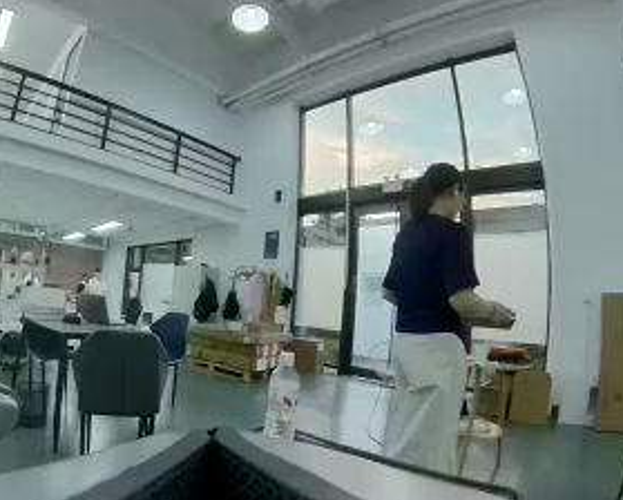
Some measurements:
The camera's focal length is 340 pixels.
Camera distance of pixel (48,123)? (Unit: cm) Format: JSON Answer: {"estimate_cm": 345.6}
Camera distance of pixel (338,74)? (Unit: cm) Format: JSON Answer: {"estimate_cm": 501.0}
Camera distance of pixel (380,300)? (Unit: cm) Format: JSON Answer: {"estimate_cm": 469.1}
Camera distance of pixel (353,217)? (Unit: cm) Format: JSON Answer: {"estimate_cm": 507.5}
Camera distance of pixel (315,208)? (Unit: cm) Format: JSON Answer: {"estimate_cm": 536.7}
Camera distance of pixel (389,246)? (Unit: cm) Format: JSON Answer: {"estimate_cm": 475.2}
